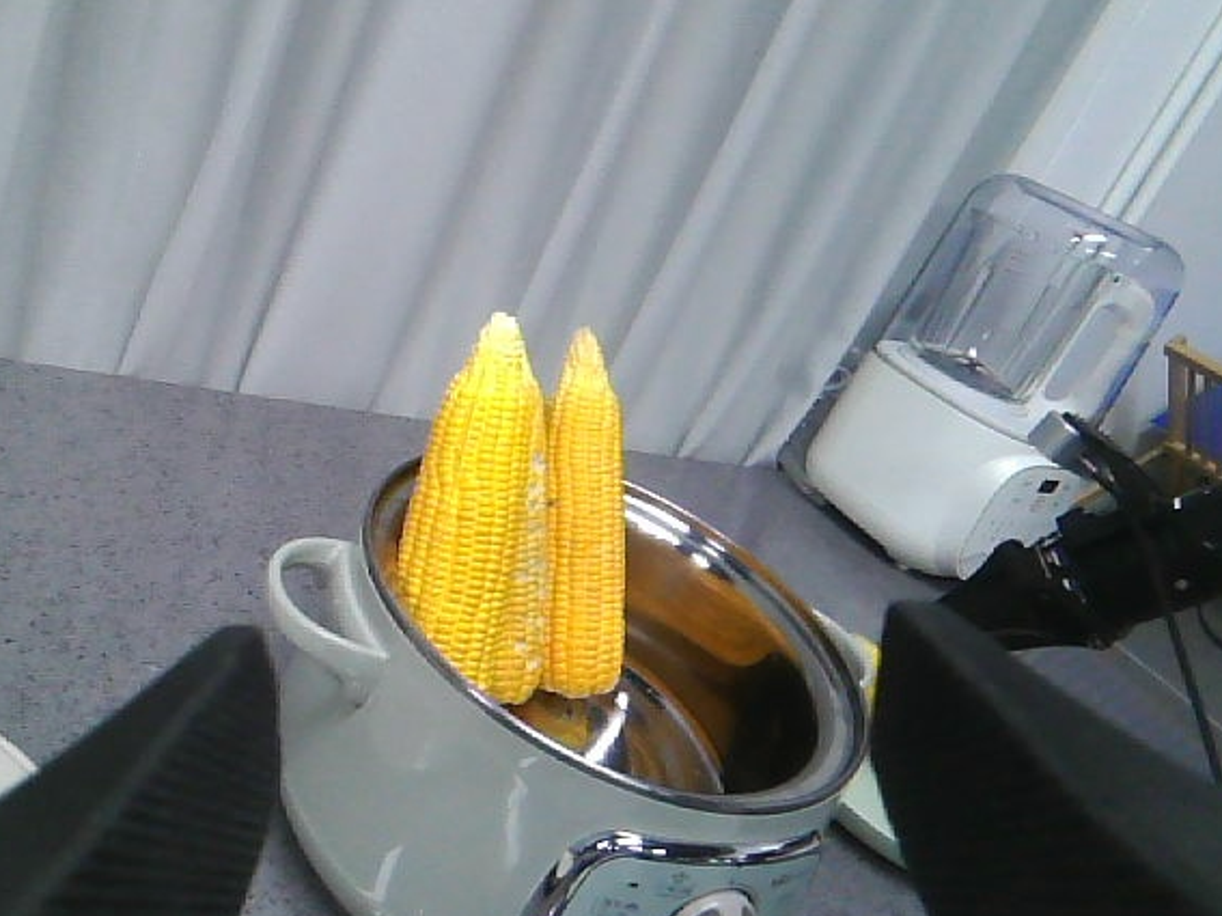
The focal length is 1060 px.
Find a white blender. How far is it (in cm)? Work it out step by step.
Location: (1024, 322)
Edges: (889, 553), (1106, 216)
Size in pixels = sqrt((1106 - 889)^2 + (553 - 216)^2) = 401 px
Actual size ≈ 35.7 cm
Depth = focal length * actual size / size in pixels = 1060 * 35.7 / 401 = 94.4 cm
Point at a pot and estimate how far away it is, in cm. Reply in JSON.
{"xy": [628, 833], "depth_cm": 36.9}
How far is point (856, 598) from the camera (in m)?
0.918
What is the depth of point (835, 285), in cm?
101.3
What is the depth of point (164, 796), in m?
0.087
